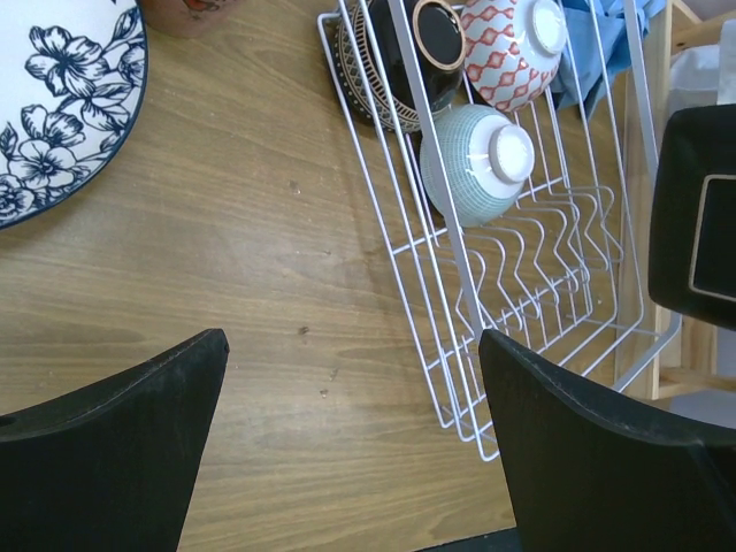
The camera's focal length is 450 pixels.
What's the straight distance from the spot at 317,244 over to the spot at 139,300 in cm?
13.5
Of the two, the spot at 127,485 and the spot at 139,300, which one is farther back?
spot at 139,300
the camera and the spot at 155,125 more than 40 cm apart?
No.
Of the two, the spot at 91,18 and the spot at 372,427, which is closest to the camera?
spot at 91,18
For this photo, is the spot at 182,230 or the spot at 317,244 closer to the camera?
spot at 182,230
If you measured straight from the spot at 127,485 to the spot at 155,125 with a ruler, what would you get in cm?
26.0
